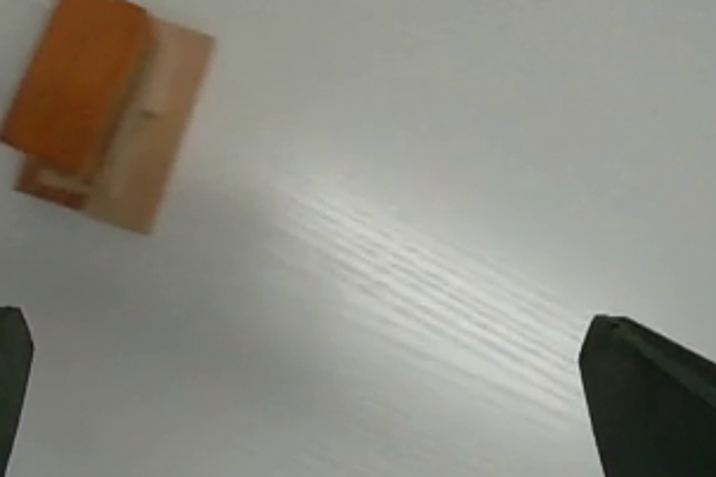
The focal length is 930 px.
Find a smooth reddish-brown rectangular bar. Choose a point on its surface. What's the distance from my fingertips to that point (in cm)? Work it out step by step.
Where the fingertips would meet: pixel (297, 337), depth ≈ 14.9 cm
Smooth reddish-brown rectangular bar: pixel (95, 43), depth ≈ 30.4 cm
Ahead = object depth − fingertip depth = 30.4 − 14.9 = 15.5 cm
Right of the fingertips ≈ -6.9 cm
Down from the fingertips ≈ -7.4 cm
Straight-line distance = √(ahead² + right² + down²) = √(15.5² + (-6.9)² + (-7.4)²) = 18.5 cm
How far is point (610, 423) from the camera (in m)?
0.136
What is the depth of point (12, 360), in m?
0.144
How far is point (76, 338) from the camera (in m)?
0.401
